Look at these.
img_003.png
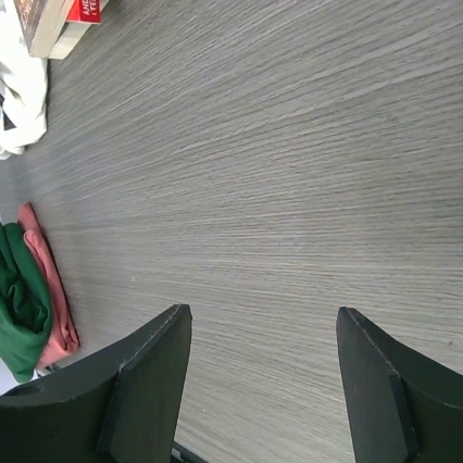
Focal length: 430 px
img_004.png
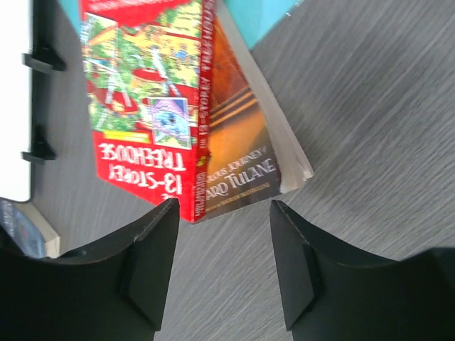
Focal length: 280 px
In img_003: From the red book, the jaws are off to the right as seen in the photo.
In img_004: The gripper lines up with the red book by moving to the left.
